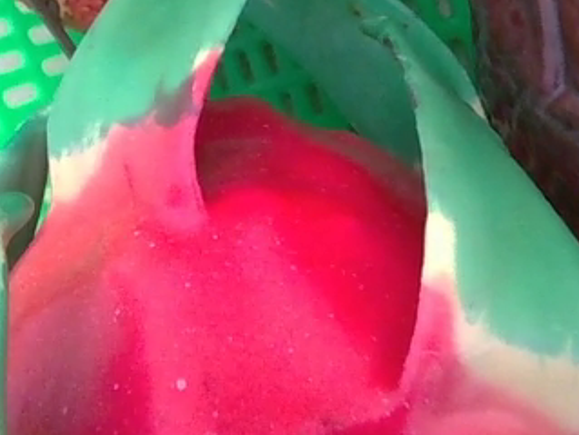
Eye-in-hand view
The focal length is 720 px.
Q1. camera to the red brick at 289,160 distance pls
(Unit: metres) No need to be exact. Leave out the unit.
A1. no red brick in this image

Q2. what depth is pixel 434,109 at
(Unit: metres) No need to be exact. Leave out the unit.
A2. 0.09

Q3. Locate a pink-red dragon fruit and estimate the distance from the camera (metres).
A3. 302,368, 0.08 metres

